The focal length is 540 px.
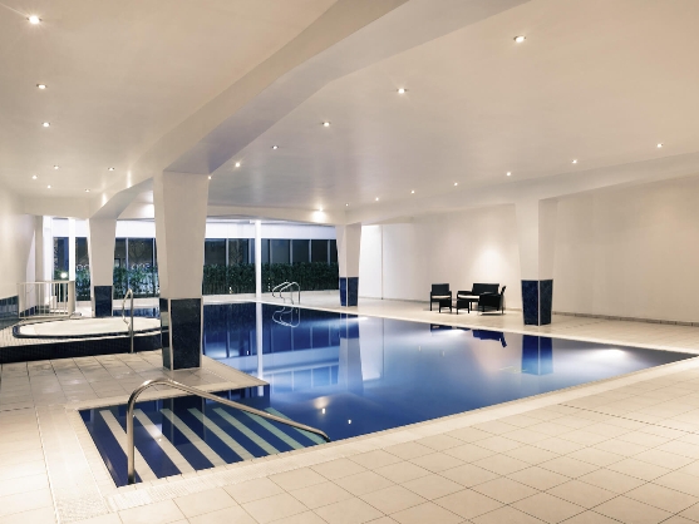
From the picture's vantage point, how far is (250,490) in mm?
3520

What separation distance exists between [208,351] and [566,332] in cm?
725

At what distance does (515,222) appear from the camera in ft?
50.9

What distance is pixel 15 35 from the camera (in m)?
4.10

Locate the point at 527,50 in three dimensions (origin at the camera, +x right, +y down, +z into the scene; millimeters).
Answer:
(1545, -1833, 4667)

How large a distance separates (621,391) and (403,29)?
4973mm

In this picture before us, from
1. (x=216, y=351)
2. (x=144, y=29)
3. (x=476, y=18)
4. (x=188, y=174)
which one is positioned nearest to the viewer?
(x=476, y=18)

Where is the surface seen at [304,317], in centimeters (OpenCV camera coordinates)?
(-133, 164, 1587)

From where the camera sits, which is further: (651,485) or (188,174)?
(188,174)

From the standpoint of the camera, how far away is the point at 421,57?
4.77 m

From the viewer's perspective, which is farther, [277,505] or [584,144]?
[584,144]

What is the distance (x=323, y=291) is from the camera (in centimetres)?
2645

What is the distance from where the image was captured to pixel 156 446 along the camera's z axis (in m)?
4.84

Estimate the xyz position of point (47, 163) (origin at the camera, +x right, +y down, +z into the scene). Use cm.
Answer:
(-527, -172, 944)

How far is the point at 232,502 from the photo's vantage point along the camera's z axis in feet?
11.0

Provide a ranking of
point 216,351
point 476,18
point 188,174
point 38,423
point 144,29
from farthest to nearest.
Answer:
point 216,351
point 188,174
point 38,423
point 144,29
point 476,18

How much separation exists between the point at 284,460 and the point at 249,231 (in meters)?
21.0

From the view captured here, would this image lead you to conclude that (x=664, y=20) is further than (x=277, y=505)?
Yes

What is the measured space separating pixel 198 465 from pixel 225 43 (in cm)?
340

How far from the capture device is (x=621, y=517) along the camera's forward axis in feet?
10.2

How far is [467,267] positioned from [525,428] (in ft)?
41.7

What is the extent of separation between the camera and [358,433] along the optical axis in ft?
17.2

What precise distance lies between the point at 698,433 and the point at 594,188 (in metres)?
7.30
